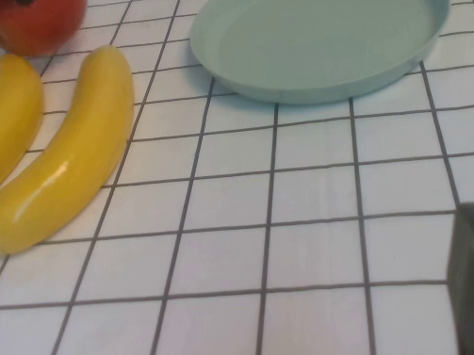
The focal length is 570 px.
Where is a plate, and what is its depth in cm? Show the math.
Position in the image: (325, 27)
Edge pixels: (192, 48), (449, 9)
Apparent span = √((449 − 192)² + (48 − 9)²) = 260 px
True span ≈ 20.6 cm
Distance = focal length × true span ÷ apparent span = 570 × 20.6 ÷ 260 = 45.2 cm
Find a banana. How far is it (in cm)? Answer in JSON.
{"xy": [59, 183], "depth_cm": 34.1}
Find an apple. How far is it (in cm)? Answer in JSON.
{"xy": [34, 29], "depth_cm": 46.2}
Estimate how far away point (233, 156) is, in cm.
38.2
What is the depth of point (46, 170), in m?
0.342
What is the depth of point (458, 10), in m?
0.475
